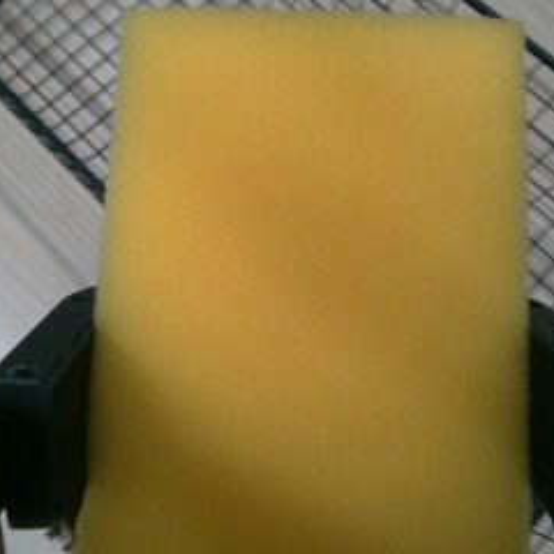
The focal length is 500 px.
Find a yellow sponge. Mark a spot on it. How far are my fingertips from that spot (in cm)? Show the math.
Where the fingertips would meet: at (285, 306), depth: about 11.2 cm
Yellow sponge: at (310, 386), depth: about 7.4 cm
Ahead = object depth - fingertip depth = 7.4 - 11.2 = -3.8 cm
Right of the fingertips: about 0.1 cm
Down from the fingertips: about 1.0 cm
Straight-line distance = sqrt(ahead^2 + right^2 + down^2) = sqrt((-3.8)^2 + 0.1^2 + 1.0^2) = 3.9 cm
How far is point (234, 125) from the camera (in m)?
0.076
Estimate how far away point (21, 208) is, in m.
0.244
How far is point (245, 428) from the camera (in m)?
0.074
